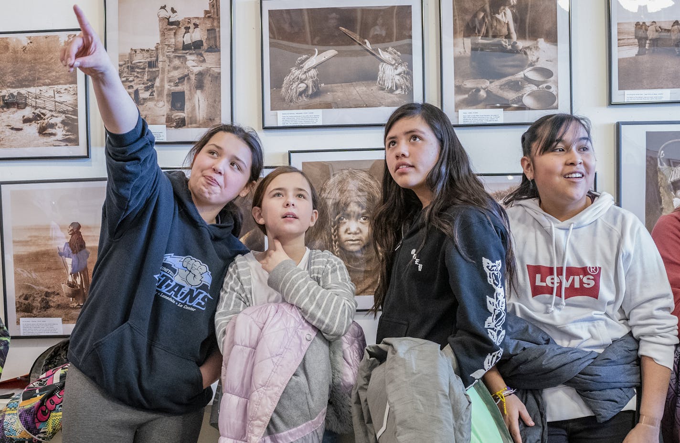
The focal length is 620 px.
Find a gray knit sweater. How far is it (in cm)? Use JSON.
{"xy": [296, 290], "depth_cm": 143.3}
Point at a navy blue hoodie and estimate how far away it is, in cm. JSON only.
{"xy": [152, 283], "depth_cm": 147.4}
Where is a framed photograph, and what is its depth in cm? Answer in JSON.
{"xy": [346, 210], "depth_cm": 198.7}
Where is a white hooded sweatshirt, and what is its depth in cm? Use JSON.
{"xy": [591, 286], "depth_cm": 151.4}
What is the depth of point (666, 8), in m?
1.946
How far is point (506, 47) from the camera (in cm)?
196.5
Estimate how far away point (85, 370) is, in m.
1.448
